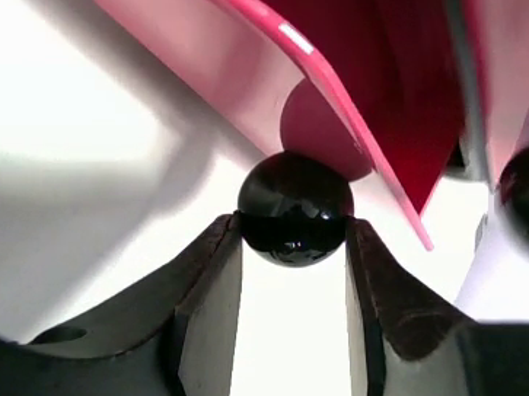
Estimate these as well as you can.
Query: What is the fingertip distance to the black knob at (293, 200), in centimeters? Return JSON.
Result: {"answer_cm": 1.3}
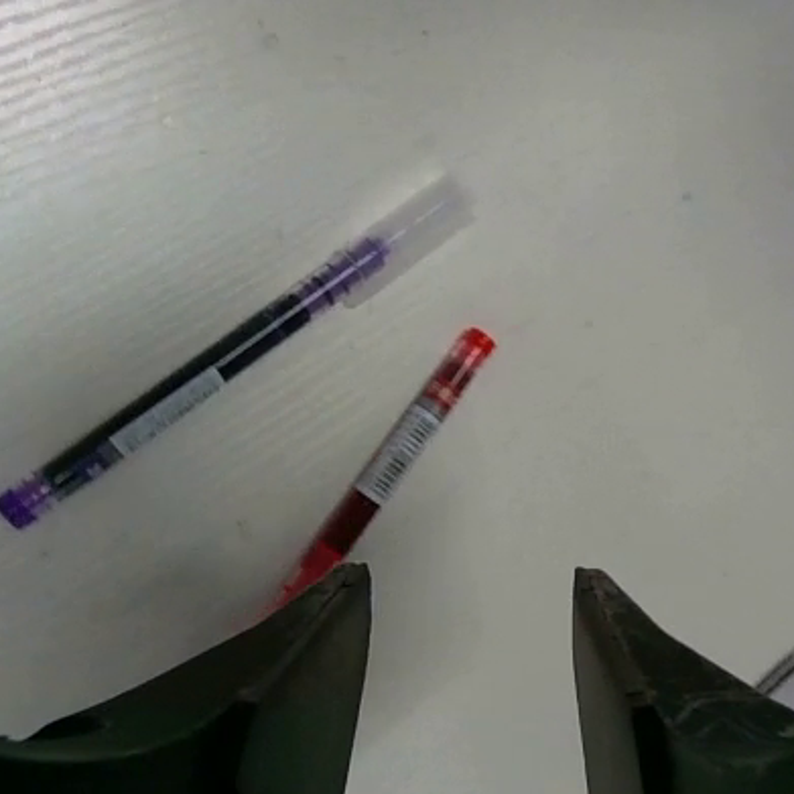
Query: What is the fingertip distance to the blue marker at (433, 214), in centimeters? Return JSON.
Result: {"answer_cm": 11.9}
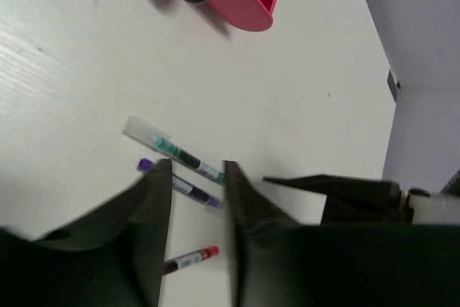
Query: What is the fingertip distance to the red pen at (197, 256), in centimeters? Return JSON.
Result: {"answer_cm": 21.8}
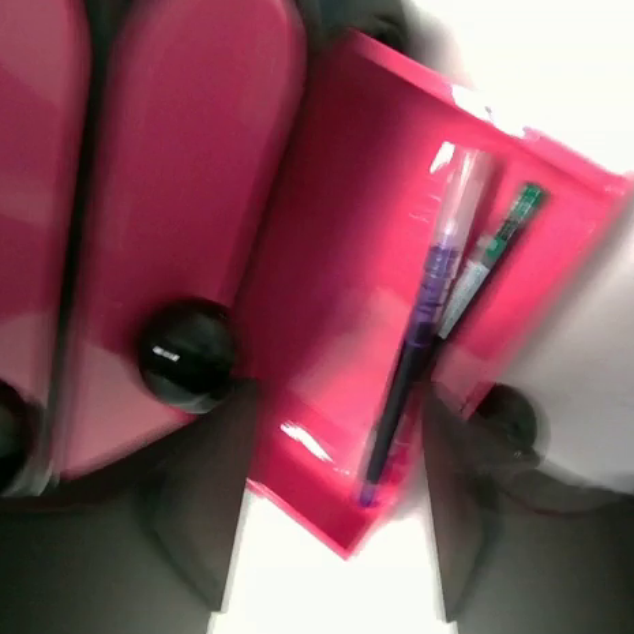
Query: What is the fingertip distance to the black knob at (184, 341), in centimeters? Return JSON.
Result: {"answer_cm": 4.3}
